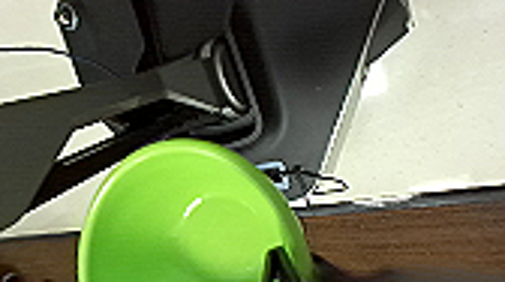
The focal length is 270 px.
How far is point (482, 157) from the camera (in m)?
0.64
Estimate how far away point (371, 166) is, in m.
0.74
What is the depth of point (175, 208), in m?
0.20
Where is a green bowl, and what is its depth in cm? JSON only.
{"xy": [190, 220], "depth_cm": 19.6}
